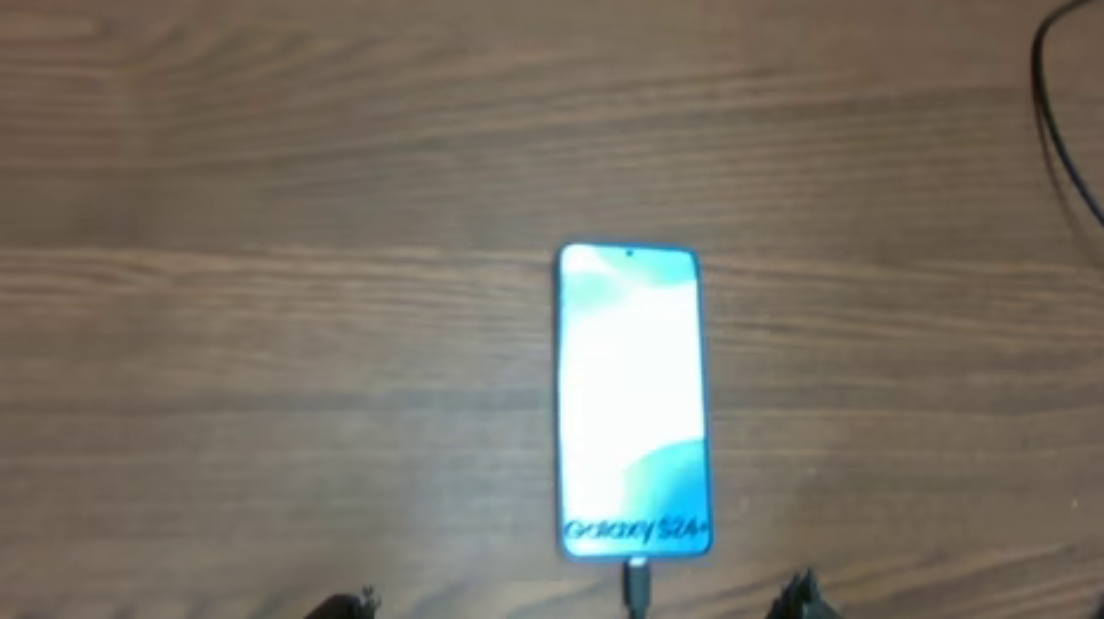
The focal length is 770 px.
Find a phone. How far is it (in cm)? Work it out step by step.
Position in the image: (629, 344)
Edge pixels: (629, 246), (636, 557)
Apparent span = √((636 − 629)² + (557 − 246)²) = 311 px
Real span ≈ 15.6 cm
Depth = focal length × real span ÷ apparent span = 770 × 15.6 ÷ 311 = 38.6 cm
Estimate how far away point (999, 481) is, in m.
0.42
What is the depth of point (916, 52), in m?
0.47
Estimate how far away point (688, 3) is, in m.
0.45
